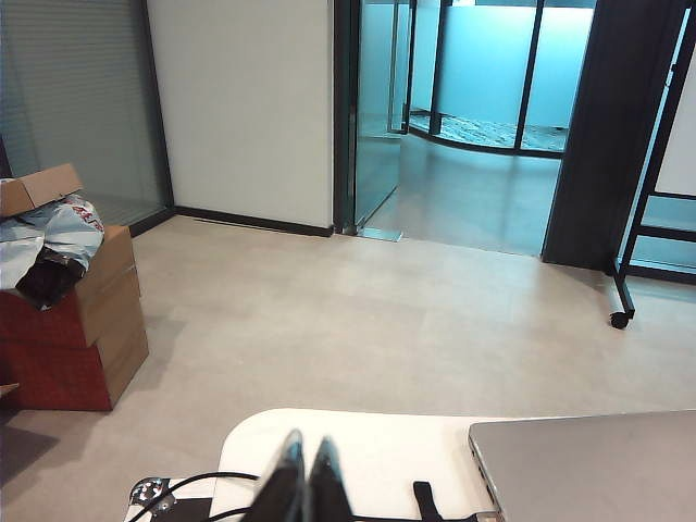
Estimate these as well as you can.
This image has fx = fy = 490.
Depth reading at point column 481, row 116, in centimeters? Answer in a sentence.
The distance from the camera to point column 481, row 116 comes out to 302 cm.
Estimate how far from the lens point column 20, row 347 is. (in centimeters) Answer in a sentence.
Seen from the camera, point column 20, row 347 lies at a depth of 132 cm.
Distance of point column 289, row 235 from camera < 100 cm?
no
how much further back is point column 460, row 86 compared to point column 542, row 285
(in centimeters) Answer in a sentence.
With point column 542, row 285 set to zero depth, point column 460, row 86 sits at 80 cm.
